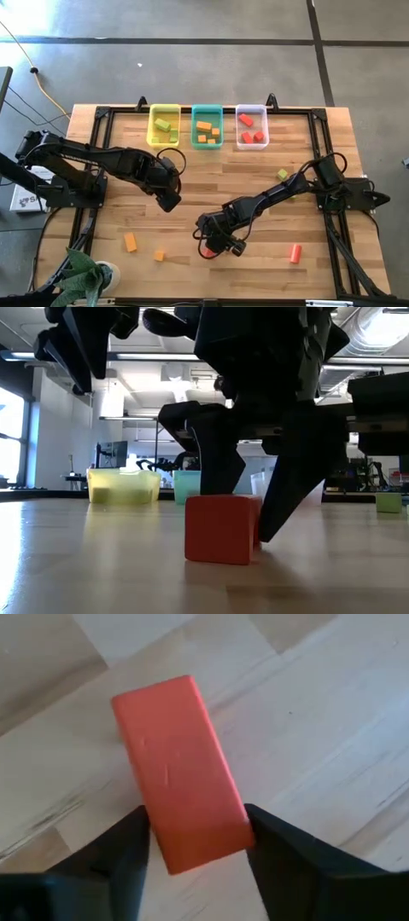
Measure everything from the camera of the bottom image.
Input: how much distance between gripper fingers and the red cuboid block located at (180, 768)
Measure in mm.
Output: 27
